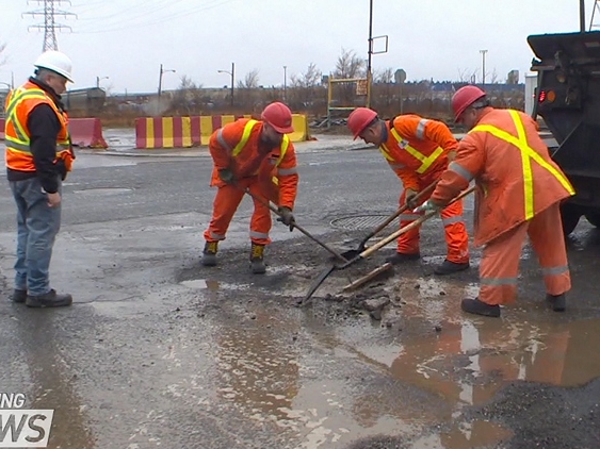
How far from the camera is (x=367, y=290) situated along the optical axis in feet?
17.7

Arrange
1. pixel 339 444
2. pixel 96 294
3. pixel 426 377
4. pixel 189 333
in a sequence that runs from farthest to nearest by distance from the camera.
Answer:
pixel 96 294
pixel 189 333
pixel 426 377
pixel 339 444

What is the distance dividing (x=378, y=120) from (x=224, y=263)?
173 centimetres

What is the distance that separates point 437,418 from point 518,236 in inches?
69.0

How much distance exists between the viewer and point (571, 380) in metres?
3.79

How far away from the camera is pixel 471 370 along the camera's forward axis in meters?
3.94

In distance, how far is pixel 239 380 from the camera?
389cm

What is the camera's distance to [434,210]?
5230mm

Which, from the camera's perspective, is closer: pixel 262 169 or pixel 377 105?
pixel 262 169

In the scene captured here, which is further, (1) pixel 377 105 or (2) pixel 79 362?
(1) pixel 377 105

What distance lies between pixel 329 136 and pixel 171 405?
20.6 m

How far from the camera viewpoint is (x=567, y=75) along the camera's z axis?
6.42 m

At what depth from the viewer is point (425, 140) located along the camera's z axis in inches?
246

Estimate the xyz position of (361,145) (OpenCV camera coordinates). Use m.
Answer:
(1.60, -2.06, 19.96)

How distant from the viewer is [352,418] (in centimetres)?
340

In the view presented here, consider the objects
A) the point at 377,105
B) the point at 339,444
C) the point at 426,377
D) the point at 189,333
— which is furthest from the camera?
the point at 377,105

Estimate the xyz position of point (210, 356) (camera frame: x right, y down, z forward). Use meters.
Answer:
(-0.48, 0.72, 4.22)

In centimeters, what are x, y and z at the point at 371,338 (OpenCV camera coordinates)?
(42, 67, 449)

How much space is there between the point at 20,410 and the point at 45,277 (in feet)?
5.55

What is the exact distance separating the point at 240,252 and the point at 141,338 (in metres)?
2.34

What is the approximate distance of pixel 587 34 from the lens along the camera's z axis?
19.9ft

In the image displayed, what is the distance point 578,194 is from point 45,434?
4.69 m
